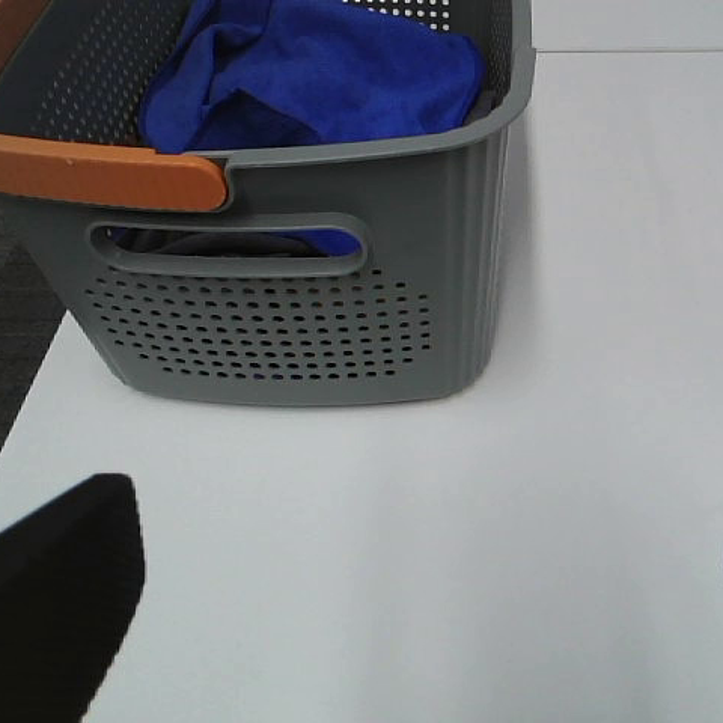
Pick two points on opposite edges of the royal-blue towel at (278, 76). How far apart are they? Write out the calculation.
Actual size: about 22.9 cm
Edge pixels: (155, 76), (484, 76)
Size in the image = 484 - 155 = 329 px
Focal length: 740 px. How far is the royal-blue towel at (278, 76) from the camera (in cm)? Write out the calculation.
Depth = focal length * actual size / size in the image = 740 * 22.9 / 329 = 51.5 cm
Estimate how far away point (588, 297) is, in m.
0.49
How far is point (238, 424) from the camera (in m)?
0.43
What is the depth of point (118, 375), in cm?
43.2
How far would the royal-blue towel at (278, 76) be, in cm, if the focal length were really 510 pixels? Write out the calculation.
Depth = focal length * actual size / size in the image = 510 * 22.9 / 329 = 35.5 cm
